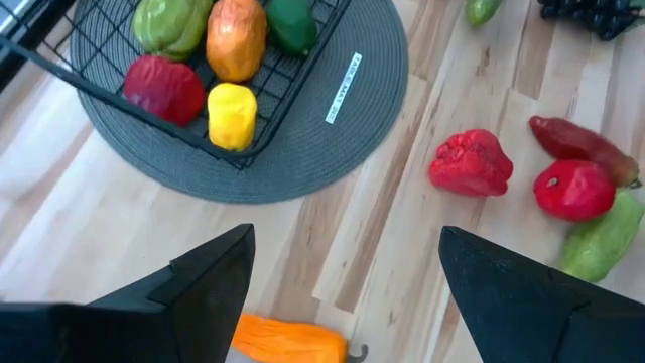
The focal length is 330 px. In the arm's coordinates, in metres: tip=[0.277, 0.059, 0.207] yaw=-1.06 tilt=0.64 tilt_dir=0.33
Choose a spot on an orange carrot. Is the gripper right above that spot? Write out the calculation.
Orange carrot: pixel (287, 338)
Spot straight below the gripper: (306, 266)
Error right in the image ≈ -0.016 m
Error up in the image ≈ -0.062 m
Image right, in the arm's axes = (cos(yaw), sin(yaw)) = (cos(-1.06), sin(-1.06)) = (0.489, -0.872)
Image up, in the arm's axes = (-sin(yaw), cos(yaw)) = (0.872, 0.489)
Move = error right × image right + error up × image up = -0.016 × (0.489, -0.872) + (-0.062) × (0.872, 0.489) = (-0.062, -0.016) m
Goal = tip + move = (0.277, 0.059) + (-0.062, -0.016) = (0.215, 0.043) m
Distance to move = √((-0.062)² + (-0.016)²) = 0.064 m
Lined up (within 0.02 m)? 0.064 ≥ 0.02, so no
